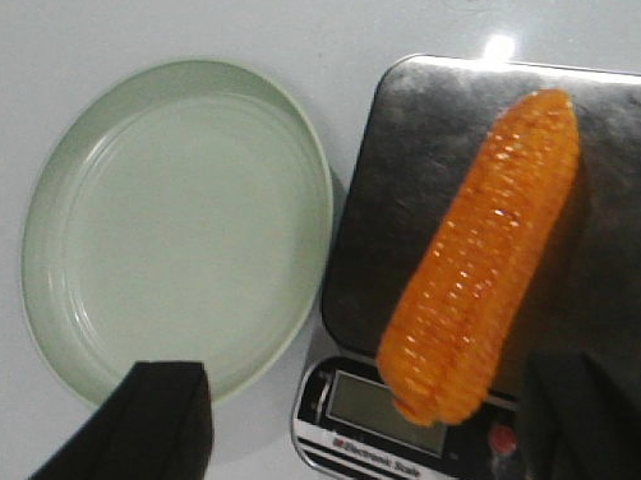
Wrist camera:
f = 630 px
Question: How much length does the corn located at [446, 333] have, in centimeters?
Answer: Maybe 13.5 cm.

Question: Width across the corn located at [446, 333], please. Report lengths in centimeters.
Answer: It measures about 3.9 cm.

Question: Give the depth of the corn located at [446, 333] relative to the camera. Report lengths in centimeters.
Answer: 22.6 cm.

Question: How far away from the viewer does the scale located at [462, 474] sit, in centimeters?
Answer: Its depth is about 26.4 cm.

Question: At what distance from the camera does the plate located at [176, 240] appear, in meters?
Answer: Looks like 0.358 m.

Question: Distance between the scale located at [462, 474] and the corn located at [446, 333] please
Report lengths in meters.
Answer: 0.076 m

